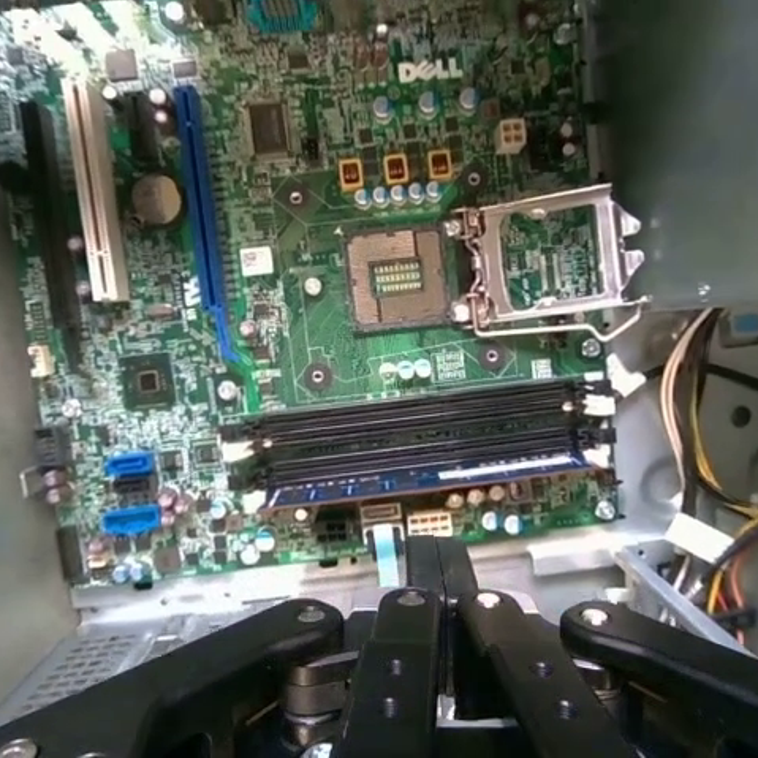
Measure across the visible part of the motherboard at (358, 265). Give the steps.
Real size: about 24.1 cm
Edges: (24, 302), (611, 238)
Size in pixels = sqrt((611 - 24)^2 + (302 - 238)^2) = 590 px
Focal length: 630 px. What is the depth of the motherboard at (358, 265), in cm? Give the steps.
Distance = focal length * real size / size in pixels = 630 * 24.1 / 590 = 25.7 cm
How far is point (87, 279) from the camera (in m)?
0.251
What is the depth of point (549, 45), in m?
0.257
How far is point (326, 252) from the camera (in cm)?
26.1
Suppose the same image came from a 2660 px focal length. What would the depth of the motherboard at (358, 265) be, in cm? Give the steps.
Distance = focal length * real size / size in pixels = 2660 * 24.1 / 590 = 108.7 cm
